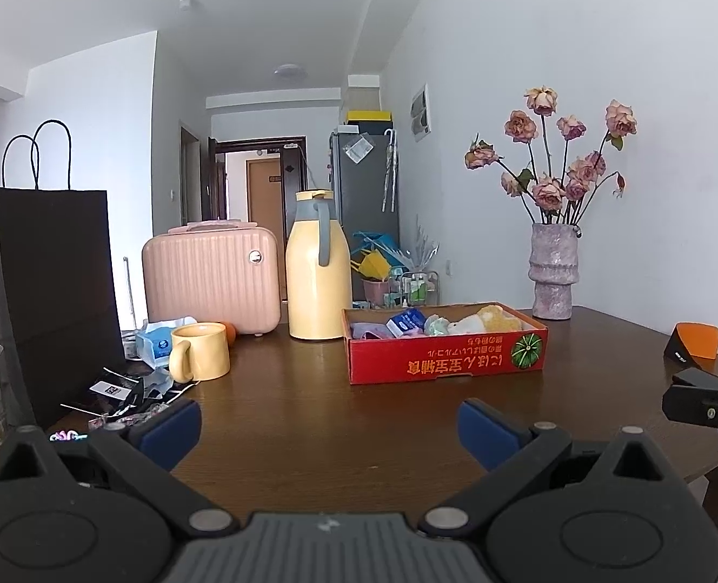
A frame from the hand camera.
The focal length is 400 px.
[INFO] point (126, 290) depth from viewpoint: 281.7 cm.
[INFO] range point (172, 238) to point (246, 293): 20.2 cm.
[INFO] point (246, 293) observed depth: 84.2 cm.
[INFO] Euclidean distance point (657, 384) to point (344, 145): 321.3 cm.
